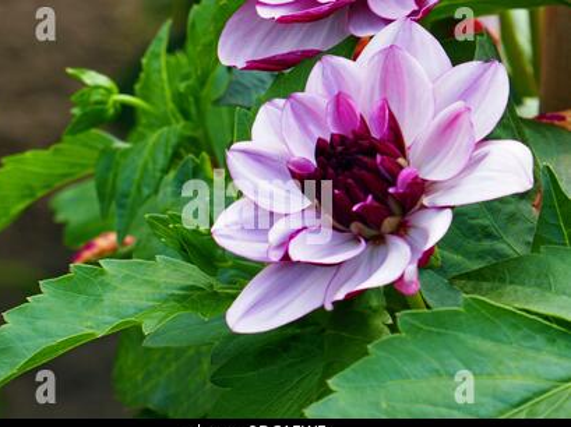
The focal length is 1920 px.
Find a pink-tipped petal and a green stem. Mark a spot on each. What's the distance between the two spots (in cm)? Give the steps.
Pink-tipped petal: pixel (279, 296), depth ≈ 46.1 cm
Green stem: pixel (131, 102), depth ≈ 69.1 cm
Difference across the image ≈ 7.9 cm
Depth difference = 69.1 − 46.1 = 23.0 cm
Straight-line distance = √(difference across the image² + depth difference²) = √(7.9² + 23.0²) = 24.3 cm
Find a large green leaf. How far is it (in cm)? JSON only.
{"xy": [77, 316], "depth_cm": 49.3}
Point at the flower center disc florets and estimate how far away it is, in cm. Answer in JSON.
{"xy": [365, 180], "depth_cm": 46.7}
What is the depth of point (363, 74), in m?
0.481
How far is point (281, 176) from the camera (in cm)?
48.3
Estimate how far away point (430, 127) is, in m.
0.472
